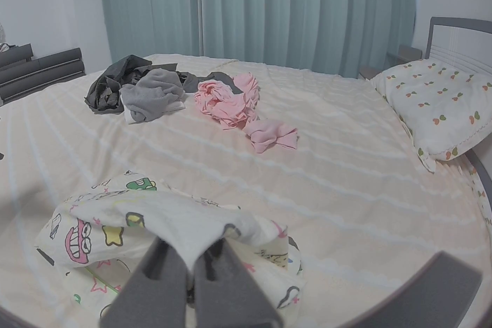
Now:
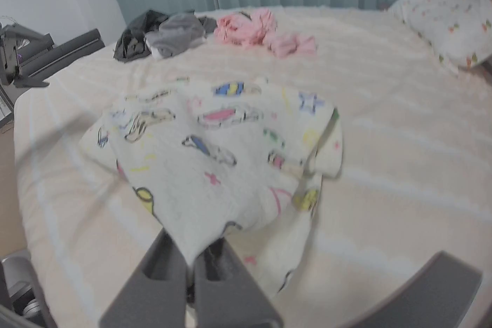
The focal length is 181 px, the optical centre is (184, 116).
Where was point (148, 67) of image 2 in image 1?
[117, 134]
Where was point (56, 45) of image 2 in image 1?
[35, 57]
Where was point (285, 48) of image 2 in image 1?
[265, 142]
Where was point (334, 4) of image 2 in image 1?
[318, 65]
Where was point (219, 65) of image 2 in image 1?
[192, 153]
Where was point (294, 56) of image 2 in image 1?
[273, 153]
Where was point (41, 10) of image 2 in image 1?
[27, 18]
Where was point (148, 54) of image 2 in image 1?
[121, 111]
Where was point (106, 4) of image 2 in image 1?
[93, 25]
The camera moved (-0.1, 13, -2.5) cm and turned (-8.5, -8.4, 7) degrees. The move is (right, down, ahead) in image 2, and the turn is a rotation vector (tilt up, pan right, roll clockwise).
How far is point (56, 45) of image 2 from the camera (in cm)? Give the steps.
Same point in image 1: (35, 57)
Lens distortion: too large to triangulate
Estimated depth ≈ 206.0 cm
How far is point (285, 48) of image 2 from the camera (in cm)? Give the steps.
Same point in image 1: (265, 142)
Lens distortion: too large to triangulate
Estimated depth ≈ 36.0 cm
